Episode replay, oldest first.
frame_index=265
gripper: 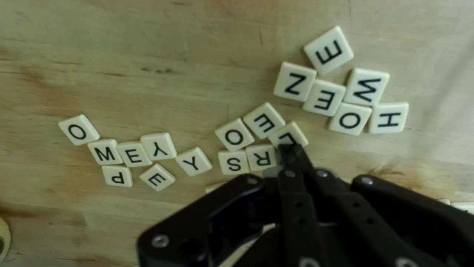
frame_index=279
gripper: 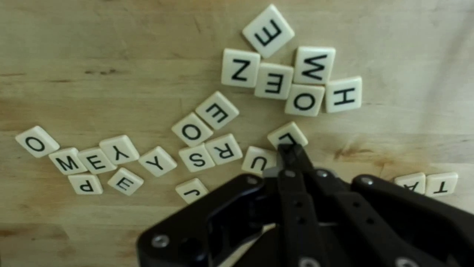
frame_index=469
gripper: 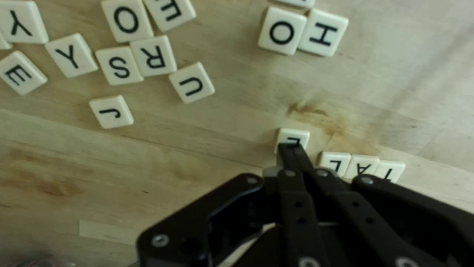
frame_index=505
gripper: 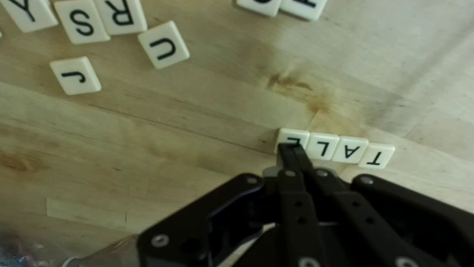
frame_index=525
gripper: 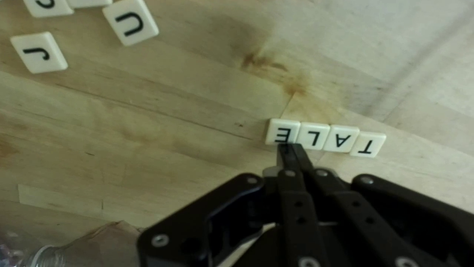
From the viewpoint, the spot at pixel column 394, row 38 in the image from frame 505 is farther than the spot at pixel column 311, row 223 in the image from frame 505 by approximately 1.8 inches.
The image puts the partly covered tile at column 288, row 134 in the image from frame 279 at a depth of 6.6 inches.
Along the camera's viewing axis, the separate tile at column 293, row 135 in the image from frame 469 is 6.6 inches out.
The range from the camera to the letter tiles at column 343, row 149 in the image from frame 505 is 6.7 inches.
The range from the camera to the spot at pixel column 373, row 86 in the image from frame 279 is 5.8 inches.
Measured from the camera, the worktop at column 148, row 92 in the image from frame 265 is 6.3 inches away.
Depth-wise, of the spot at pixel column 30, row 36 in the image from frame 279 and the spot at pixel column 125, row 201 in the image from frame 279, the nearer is the spot at pixel column 30, row 36 in the image from frame 279.
